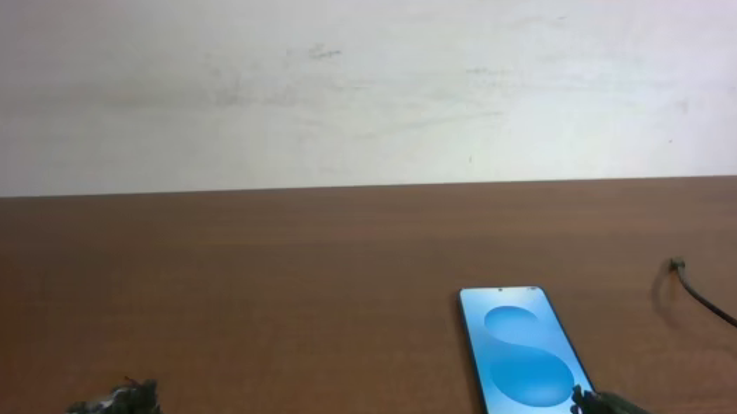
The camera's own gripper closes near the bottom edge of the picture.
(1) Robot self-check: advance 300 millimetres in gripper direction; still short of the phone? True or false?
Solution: false
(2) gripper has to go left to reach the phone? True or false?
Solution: false
